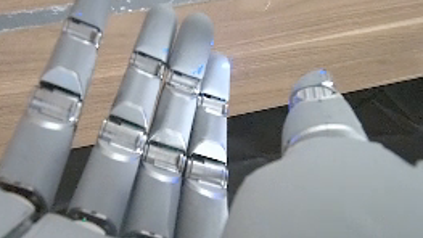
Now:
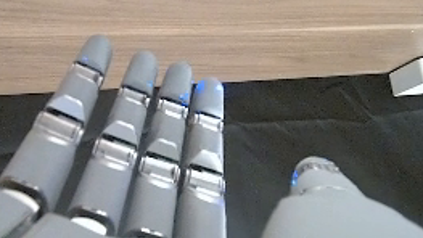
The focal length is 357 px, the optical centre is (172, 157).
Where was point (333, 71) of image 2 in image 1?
[363, 83]
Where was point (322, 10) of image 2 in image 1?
[340, 11]
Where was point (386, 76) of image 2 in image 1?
out of view
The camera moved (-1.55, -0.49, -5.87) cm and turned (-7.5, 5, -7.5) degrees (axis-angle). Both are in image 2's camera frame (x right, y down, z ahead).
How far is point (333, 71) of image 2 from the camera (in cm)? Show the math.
Same point in image 1: (363, 83)
Lens distortion: small, but non-square pixels can throw off triangulation
Estimated depth ≈ 63.8 cm
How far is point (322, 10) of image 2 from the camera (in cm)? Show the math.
Same point in image 1: (340, 11)
Lens distortion: small, but non-square pixels can throw off triangulation
Estimated depth ≈ 42.7 cm
